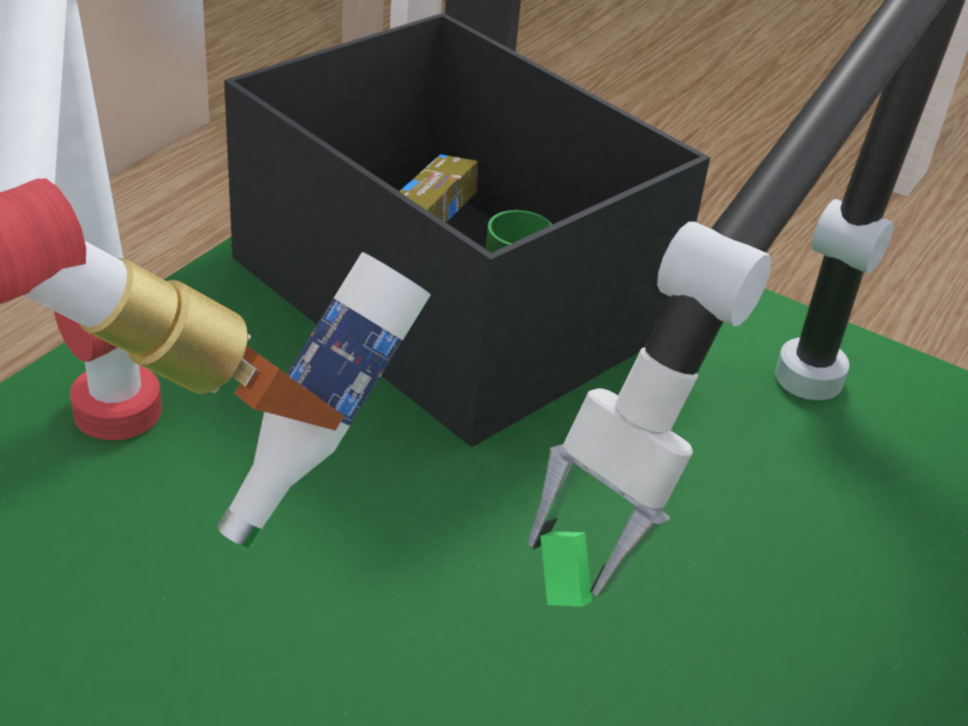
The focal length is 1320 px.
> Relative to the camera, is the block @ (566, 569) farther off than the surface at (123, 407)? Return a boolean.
false
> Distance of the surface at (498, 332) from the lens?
1.2m
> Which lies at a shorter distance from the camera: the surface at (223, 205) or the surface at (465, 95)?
the surface at (465, 95)
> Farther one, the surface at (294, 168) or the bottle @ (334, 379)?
the surface at (294, 168)
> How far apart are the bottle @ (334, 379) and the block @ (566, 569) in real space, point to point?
0.2m
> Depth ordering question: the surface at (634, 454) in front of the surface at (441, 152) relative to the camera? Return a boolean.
true
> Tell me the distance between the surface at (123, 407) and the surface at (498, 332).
0.4m
